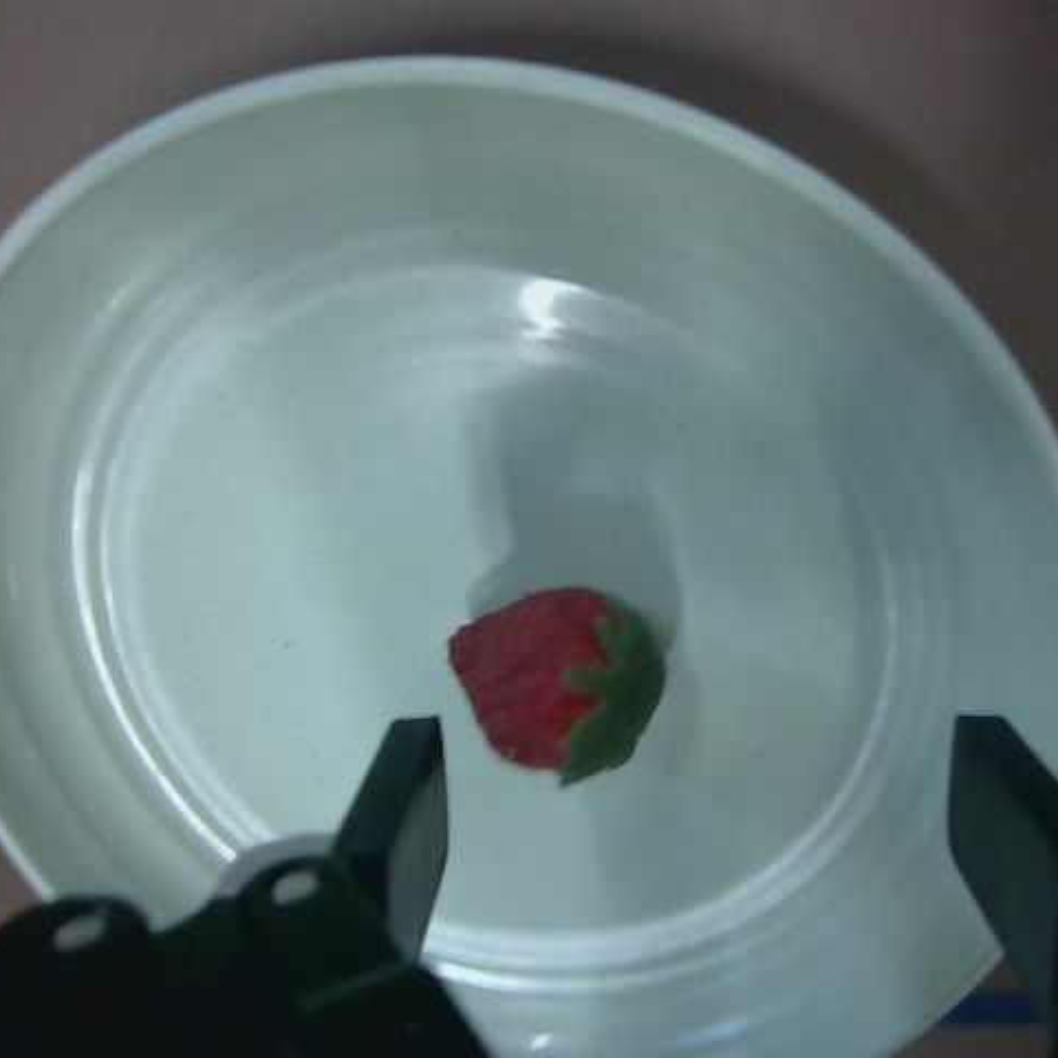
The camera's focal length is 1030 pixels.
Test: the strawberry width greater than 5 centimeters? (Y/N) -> N
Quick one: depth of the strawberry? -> Depth: 17.5 centimeters.
